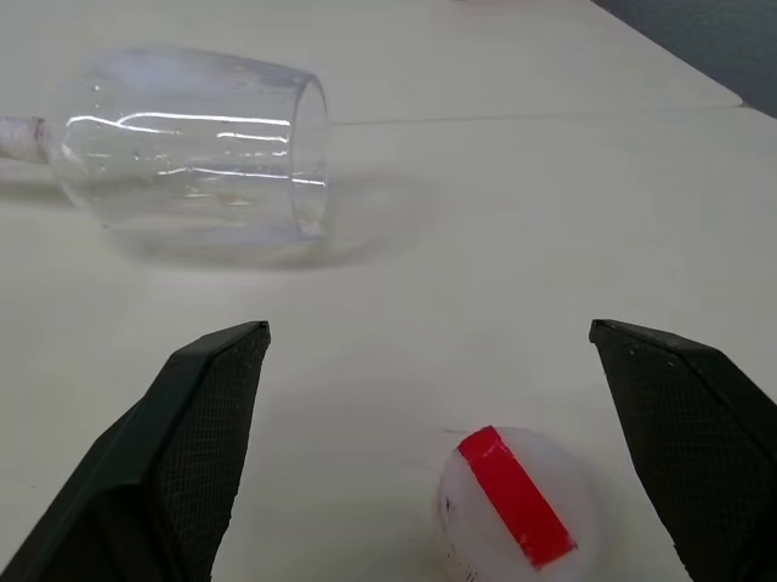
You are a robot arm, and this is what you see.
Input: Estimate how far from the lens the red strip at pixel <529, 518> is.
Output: 10.8 cm
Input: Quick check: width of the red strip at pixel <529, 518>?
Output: 1.0 cm
